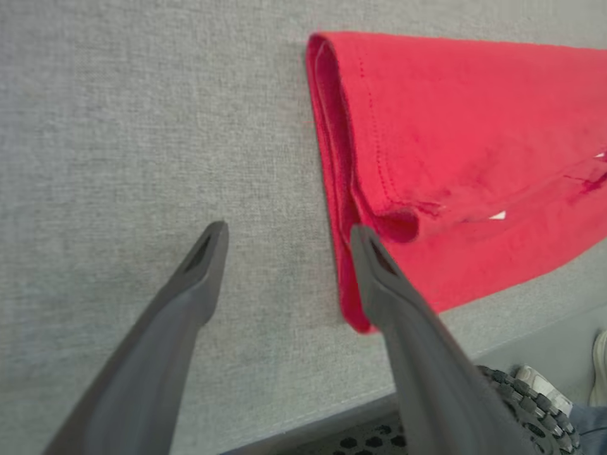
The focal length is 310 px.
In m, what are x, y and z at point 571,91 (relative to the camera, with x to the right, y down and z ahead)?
(0.184, -0.093, 0.217)

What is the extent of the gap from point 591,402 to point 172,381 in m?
1.145

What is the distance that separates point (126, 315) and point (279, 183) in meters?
0.078

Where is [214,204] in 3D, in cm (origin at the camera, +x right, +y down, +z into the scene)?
(-3.5, -0.9, 11.9)

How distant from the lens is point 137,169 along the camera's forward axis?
0.347 feet

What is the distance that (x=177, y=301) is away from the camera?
0.074 m

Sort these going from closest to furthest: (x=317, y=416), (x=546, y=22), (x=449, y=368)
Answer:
(x=449, y=368)
(x=317, y=416)
(x=546, y=22)

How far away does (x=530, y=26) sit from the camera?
22.8cm

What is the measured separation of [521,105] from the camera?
18.8 centimetres

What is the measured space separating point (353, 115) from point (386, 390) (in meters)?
0.148

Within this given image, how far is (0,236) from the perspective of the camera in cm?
8.7

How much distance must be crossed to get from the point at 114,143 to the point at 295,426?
0.148 metres

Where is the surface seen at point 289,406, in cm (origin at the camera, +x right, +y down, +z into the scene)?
(-0.7, 8.4, 14.7)

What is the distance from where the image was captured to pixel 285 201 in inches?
5.25

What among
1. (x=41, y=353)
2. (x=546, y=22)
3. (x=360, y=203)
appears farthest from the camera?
(x=546, y=22)

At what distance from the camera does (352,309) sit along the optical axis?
146 millimetres

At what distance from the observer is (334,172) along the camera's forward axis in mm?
141

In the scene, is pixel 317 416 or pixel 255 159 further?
pixel 317 416

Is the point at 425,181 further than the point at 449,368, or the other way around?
the point at 425,181

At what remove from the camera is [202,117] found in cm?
11.6

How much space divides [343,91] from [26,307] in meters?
0.140

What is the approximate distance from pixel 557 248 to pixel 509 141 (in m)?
0.078

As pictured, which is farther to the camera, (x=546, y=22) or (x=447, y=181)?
(x=546, y=22)
